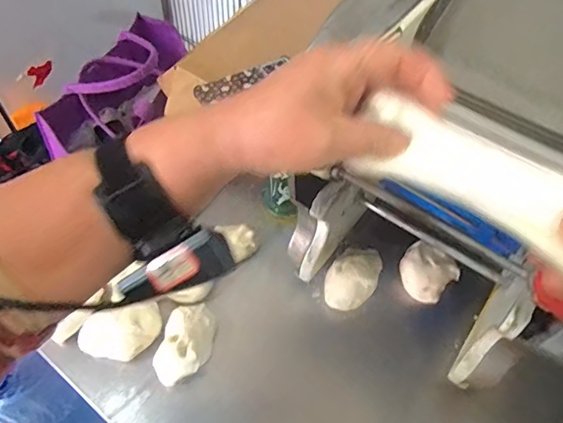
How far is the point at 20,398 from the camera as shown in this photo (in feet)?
2.963

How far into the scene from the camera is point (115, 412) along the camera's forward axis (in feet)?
1.758

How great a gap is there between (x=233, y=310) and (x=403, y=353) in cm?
22.3

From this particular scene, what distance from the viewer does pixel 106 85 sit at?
32.09 inches

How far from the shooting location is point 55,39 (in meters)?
1.165

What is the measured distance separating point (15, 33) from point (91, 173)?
41.11 inches

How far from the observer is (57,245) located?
0.261 meters

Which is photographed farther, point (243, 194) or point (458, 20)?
point (243, 194)

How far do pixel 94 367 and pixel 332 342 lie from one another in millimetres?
295

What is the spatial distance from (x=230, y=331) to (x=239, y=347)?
0.88 inches

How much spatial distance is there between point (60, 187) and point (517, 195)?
25.5 cm

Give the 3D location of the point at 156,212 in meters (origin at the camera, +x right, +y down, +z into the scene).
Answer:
(-0.074, 0.001, 0.277)

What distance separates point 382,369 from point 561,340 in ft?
0.828

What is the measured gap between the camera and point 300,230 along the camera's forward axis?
0.582 meters

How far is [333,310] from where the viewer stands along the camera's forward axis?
2.040 feet

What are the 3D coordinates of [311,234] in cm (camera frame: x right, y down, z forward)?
(3.7, 2.8, 57.2)

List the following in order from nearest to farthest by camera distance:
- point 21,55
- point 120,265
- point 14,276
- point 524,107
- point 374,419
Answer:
1. point 14,276
2. point 120,265
3. point 524,107
4. point 374,419
5. point 21,55

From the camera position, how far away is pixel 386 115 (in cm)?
26.7

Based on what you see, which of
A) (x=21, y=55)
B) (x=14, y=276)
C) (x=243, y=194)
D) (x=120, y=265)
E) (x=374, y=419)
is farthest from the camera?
(x=21, y=55)

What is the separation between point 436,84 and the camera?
262 millimetres

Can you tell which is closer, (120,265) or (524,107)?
(120,265)

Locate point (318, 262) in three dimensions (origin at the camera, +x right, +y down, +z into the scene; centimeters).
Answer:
(4.7, 6.6, 59.8)
